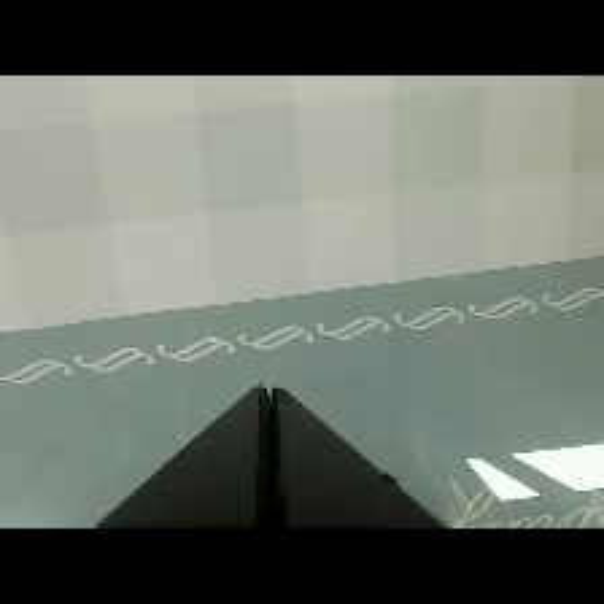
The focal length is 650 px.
Could you estimate how far pixel (524, 314) is from the camera? A rough figure will do. Don't use digits.
three hundred millimetres
Estimate the camera's range to pixel (335, 152). A rough figure will do. Don't use digits.
two hundred sixty-six millimetres
What is the true 3D distance from pixel (392, 273) to pixel (524, 314)? A rough figure will do. Don't use digits.
sixty-eight millimetres
